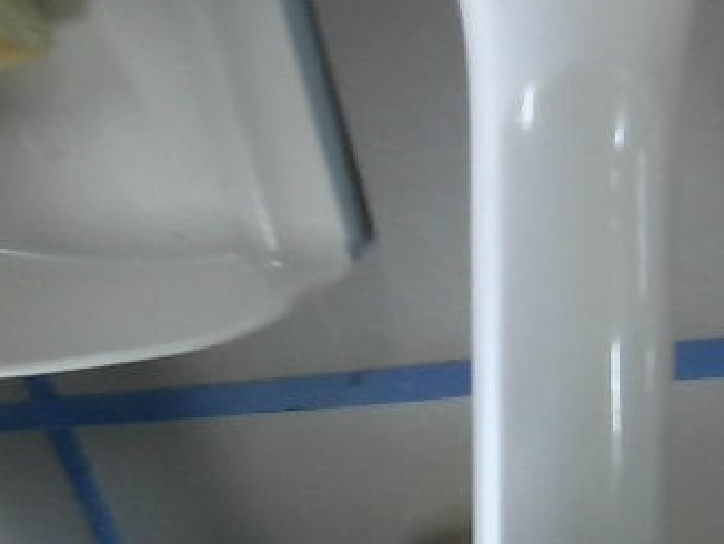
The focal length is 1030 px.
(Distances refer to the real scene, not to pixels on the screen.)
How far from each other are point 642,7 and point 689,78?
0.289 feet

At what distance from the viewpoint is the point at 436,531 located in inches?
10.54

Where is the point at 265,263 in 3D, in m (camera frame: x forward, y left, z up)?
(0.247, 0.022, 0.002)

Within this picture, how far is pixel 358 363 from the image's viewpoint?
0.834 ft

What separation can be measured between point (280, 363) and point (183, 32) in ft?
0.27

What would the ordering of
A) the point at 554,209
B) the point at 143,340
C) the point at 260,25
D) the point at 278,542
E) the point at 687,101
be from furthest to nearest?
the point at 278,542
the point at 143,340
the point at 260,25
the point at 687,101
the point at 554,209

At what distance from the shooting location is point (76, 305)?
267 millimetres

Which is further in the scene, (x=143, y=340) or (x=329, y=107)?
(x=143, y=340)

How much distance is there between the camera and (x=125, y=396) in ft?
0.95

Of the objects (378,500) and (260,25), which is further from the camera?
(378,500)

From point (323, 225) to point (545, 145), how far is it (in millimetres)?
123

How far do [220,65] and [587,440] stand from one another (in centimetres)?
14.0

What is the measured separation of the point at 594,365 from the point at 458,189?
111 millimetres

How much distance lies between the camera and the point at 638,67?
0.12 m

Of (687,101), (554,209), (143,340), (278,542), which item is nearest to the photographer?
(554,209)

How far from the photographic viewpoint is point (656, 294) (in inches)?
4.66

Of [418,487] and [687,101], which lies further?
[418,487]

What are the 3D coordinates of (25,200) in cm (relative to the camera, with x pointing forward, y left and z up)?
(26.8, 8.2, 1.7)

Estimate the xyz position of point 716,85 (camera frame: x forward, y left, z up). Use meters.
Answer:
(0.194, -0.068, 0.036)

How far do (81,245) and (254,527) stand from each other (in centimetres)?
9.1

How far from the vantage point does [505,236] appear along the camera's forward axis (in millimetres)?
120

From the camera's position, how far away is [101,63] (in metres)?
0.24

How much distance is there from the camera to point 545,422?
12.0cm
